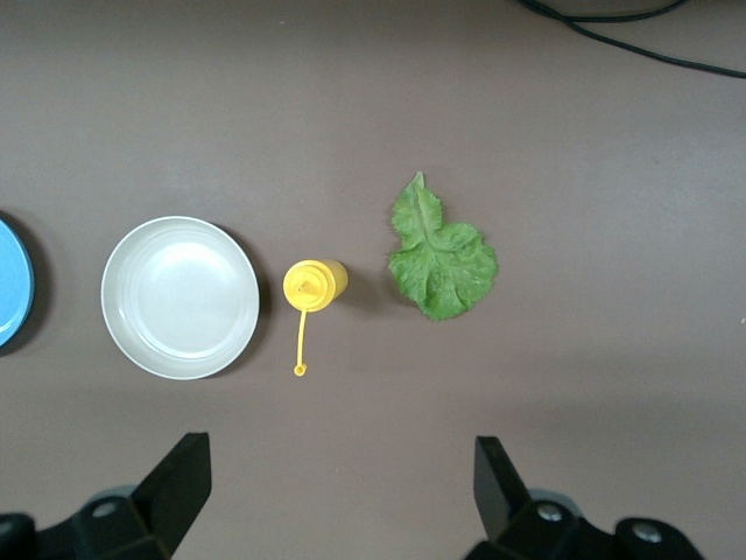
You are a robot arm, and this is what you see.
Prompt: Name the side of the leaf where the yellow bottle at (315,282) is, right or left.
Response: Left

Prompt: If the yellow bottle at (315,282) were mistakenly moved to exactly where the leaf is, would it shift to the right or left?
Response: Right

